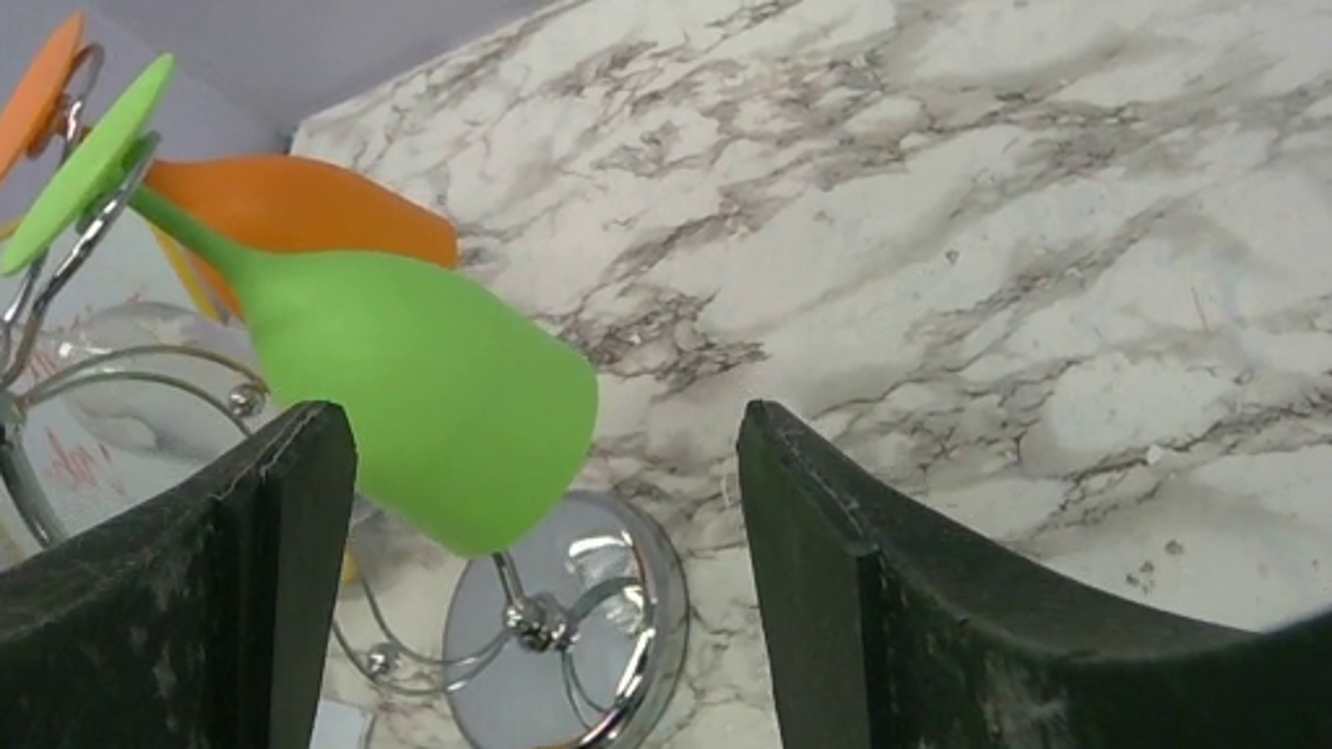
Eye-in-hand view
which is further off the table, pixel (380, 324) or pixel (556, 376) Pixel (380, 324)
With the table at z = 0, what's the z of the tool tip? About 12.7 in
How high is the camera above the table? About 16.8 in
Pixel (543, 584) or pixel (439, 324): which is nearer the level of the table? Pixel (543, 584)
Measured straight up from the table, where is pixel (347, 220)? About 8.9 in
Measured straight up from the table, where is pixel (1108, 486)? About 0.0 in
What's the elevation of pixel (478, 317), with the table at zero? About 9.0 in
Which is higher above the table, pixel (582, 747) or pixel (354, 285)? Pixel (354, 285)
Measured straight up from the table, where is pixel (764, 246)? About 0.0 in
